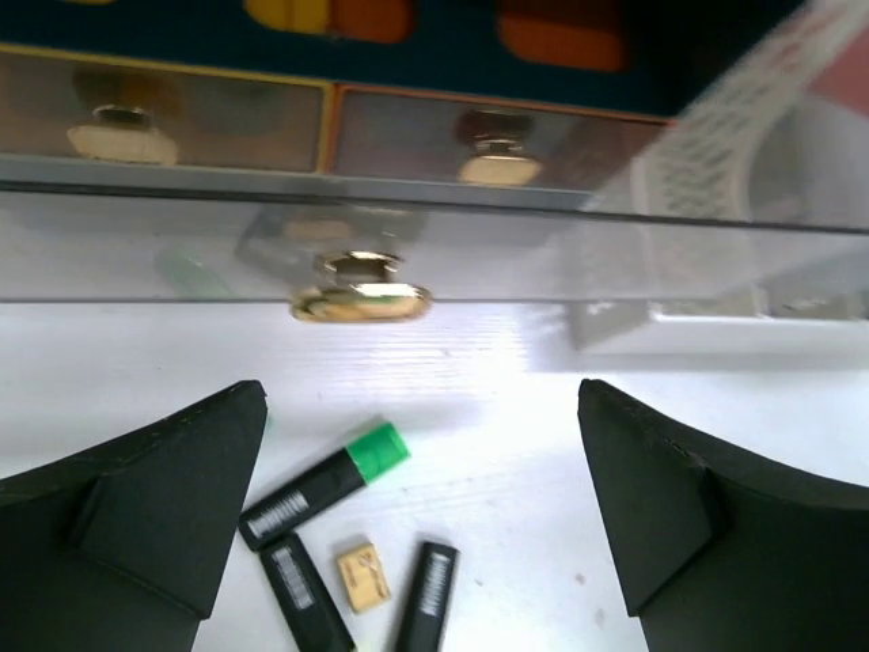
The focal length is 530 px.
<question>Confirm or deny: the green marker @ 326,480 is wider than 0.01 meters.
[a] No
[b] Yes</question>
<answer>b</answer>
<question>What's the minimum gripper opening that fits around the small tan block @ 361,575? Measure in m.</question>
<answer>0.022 meters</answer>
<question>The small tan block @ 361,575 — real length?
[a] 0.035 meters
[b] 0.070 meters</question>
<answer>a</answer>
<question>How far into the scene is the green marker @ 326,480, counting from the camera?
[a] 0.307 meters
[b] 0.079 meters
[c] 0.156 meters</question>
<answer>a</answer>
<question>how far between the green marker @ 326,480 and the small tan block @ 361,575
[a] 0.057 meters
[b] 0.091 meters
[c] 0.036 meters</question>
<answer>a</answer>
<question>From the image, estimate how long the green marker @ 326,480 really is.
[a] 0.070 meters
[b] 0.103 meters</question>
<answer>b</answer>
